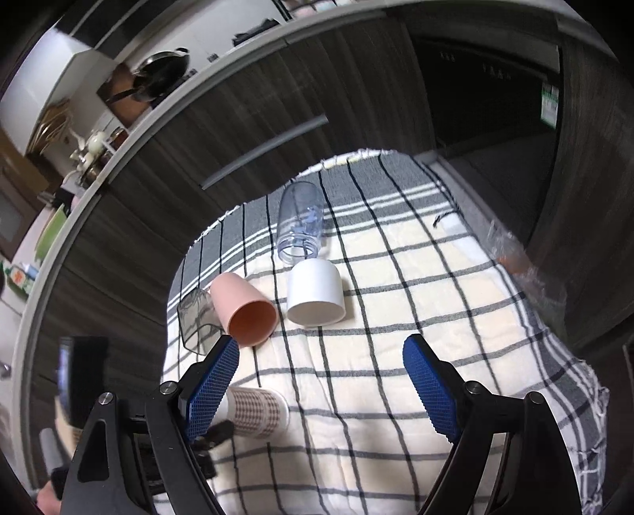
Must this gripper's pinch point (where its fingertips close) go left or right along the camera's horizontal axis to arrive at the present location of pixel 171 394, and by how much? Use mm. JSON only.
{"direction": "left", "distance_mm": 54}

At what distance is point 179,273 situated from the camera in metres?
0.514

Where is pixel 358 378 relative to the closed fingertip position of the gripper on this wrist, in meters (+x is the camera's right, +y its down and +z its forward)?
(0.040, 0.080, 0.120)

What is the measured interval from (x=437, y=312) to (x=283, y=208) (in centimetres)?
25.6

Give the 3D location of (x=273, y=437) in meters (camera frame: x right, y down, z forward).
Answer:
(-0.056, 0.195, 0.238)

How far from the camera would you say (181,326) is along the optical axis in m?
0.333

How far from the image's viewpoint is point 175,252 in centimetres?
114.9

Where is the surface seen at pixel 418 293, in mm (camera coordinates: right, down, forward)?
(115, 25, 271)

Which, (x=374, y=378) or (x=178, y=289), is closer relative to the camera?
(x=374, y=378)

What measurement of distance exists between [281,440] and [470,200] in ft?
3.234

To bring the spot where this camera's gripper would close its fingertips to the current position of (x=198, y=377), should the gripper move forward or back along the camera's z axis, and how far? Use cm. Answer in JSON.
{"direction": "back", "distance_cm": 5.0}

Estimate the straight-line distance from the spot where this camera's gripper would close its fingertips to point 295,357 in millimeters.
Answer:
182

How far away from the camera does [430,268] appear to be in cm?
27.9

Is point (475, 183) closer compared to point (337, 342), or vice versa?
point (337, 342)

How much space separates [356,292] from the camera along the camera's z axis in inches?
12.06

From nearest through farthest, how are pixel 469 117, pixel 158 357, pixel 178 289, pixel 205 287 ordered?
pixel 205 287, pixel 178 289, pixel 469 117, pixel 158 357

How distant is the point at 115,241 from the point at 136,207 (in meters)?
0.206

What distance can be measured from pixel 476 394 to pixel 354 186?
15.59 inches

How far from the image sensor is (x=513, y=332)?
0.196 m

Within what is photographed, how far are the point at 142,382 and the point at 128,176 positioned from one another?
2.809 ft

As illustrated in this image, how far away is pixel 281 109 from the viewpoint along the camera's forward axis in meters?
0.723

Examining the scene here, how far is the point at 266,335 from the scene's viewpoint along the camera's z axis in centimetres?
32.3

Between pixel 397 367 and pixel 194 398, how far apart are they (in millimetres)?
219

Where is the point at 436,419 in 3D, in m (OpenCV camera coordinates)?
(0.043, 0.055, 0.072)

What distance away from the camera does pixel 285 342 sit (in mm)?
309

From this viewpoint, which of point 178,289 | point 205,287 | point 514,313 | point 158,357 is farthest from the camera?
point 158,357

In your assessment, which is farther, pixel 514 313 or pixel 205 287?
pixel 205 287
